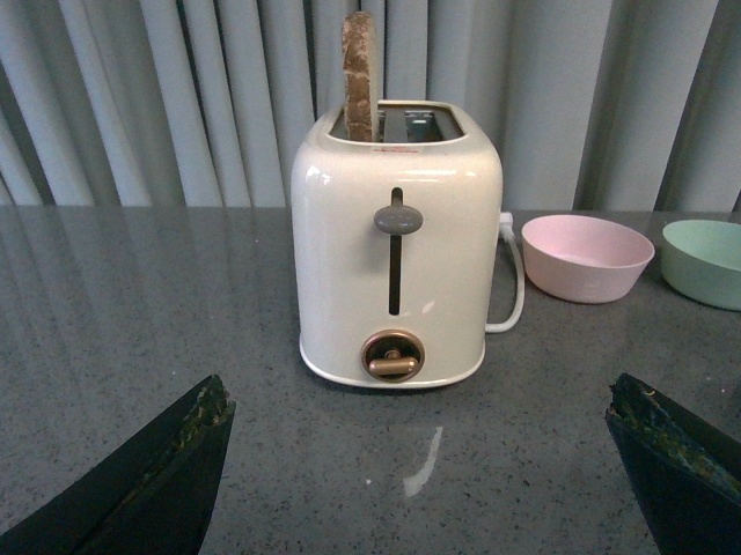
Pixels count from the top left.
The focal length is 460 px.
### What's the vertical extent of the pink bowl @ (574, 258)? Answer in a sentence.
Its top is 4.6 cm up.

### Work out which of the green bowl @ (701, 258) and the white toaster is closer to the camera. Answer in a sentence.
The white toaster is closer to the camera.

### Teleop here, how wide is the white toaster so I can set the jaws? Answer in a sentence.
That'd be about 11.8 cm.

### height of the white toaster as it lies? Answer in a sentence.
It stands 16.1 cm high.

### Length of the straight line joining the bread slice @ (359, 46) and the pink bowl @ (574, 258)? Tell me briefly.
Around 31.9 cm, point to point.

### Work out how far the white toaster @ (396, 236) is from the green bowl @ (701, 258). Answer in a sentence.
That's roughly 31.1 cm.

